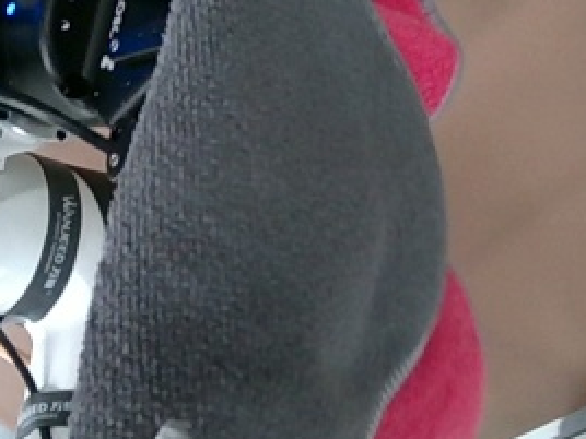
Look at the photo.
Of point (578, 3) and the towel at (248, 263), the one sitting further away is point (578, 3).
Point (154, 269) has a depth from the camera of 17.0 cm.
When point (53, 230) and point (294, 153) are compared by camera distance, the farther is point (53, 230).
